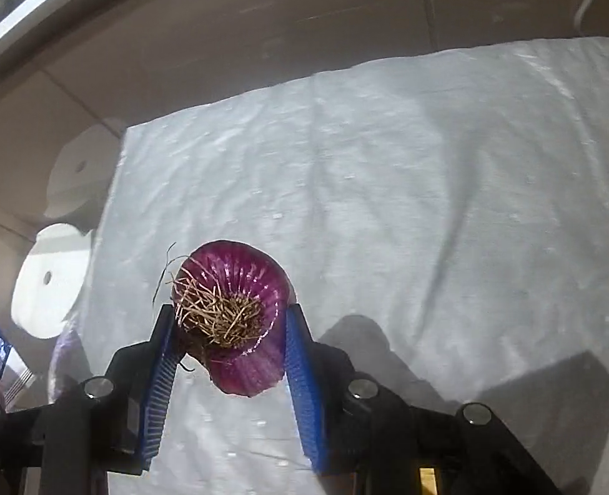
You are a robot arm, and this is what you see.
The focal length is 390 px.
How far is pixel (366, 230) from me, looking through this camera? 234 mm.
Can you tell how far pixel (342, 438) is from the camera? 74 mm.
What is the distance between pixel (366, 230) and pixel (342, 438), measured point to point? 171 mm.
